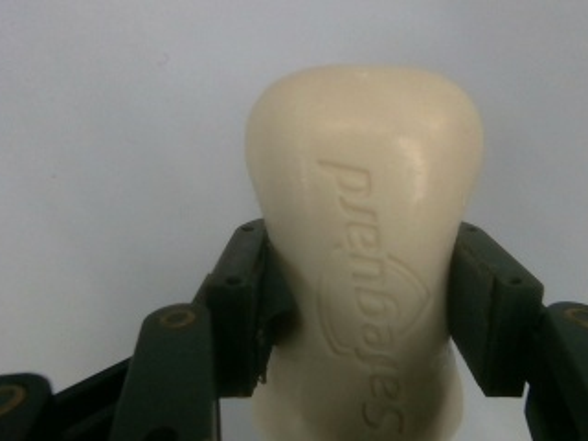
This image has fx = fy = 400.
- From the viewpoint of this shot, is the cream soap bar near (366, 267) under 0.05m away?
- nope
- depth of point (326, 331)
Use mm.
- It's 78mm away.
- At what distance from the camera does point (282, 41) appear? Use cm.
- It's roughly 14.6cm from the lens.
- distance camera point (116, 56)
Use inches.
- Somewhere near 5.9in.
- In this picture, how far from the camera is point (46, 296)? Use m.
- Estimated at 0.159m.
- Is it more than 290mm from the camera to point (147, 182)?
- nope
